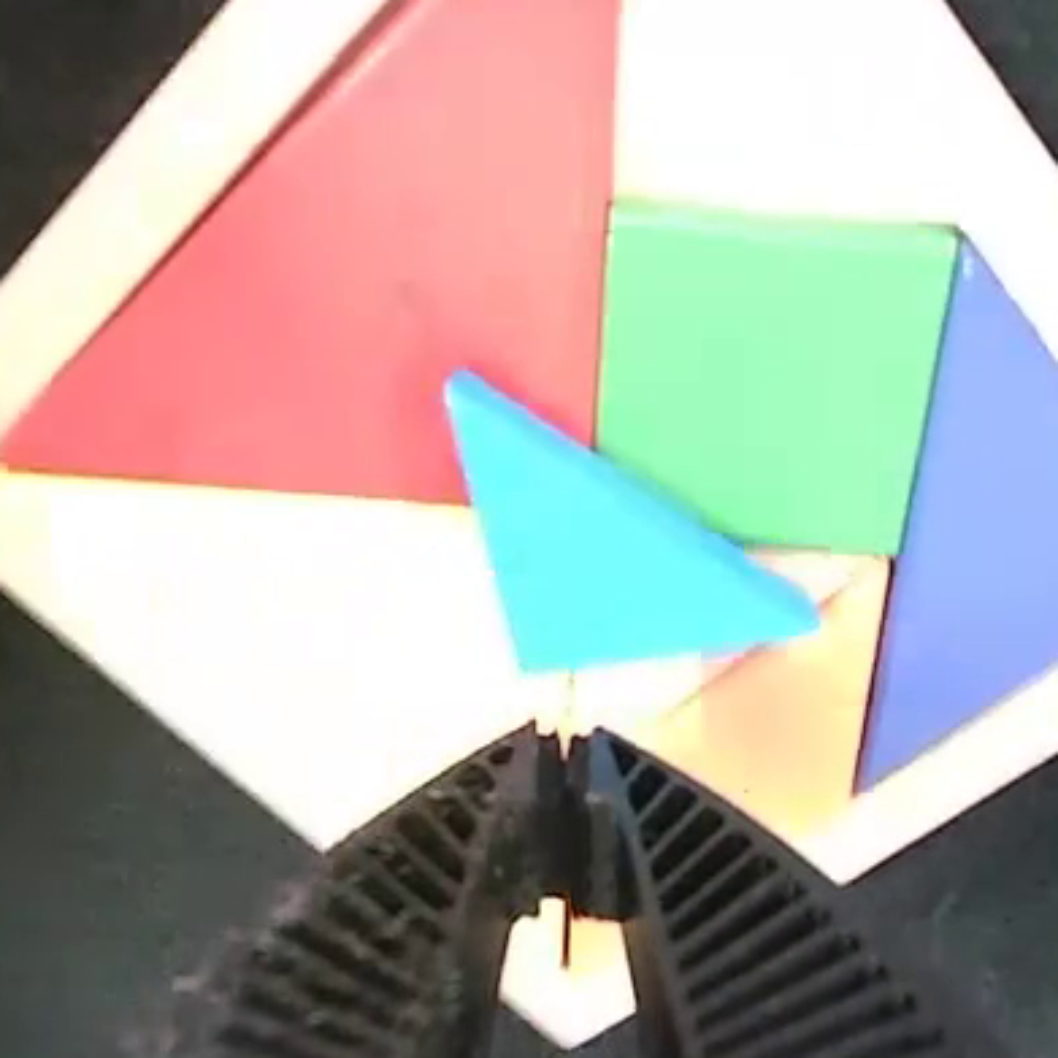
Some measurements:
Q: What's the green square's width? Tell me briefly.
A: For the green square, the width is 4 centimeters.
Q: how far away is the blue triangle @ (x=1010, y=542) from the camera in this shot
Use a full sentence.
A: In this image, the depth of the blue triangle @ (x=1010, y=542) is roughly 14 centimeters.
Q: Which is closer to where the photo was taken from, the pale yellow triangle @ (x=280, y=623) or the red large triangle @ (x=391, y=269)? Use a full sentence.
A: Looking at the pale yellow triangle @ (x=280, y=623) and the red large triangle @ (x=391, y=269), the camera sits closer to the red large triangle.
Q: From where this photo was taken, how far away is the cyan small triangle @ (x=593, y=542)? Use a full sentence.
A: Relative to the camera, the cyan small triangle @ (x=593, y=542) sits at a depth of 13 centimeters.
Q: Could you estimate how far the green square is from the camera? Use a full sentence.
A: Relative to the camera, the green square sits at a depth of 13 centimeters.
